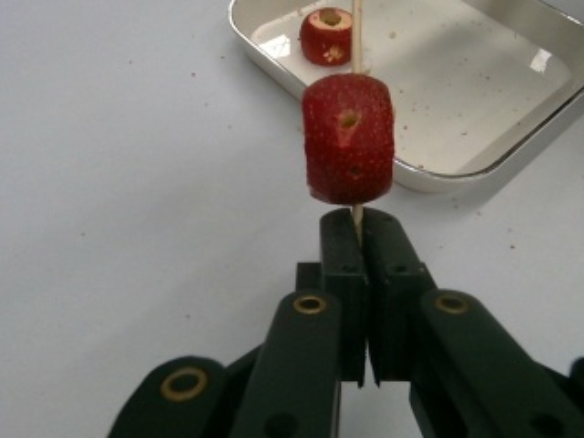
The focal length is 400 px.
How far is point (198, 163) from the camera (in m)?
0.162
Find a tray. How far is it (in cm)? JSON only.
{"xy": [491, 66], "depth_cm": 20.6}
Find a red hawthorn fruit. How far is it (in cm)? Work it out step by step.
Location: (347, 101)
Edges: (347, 73), (347, 203)
Size in pixels = 203 - 73 = 130 px
Actual size ≈ 2.8 cm
Distance from the camera = focal length * actual size / size in pixels = 400 * 2.8 / 130 = 8.6 cm
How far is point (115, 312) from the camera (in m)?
0.127
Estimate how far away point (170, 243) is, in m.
0.141
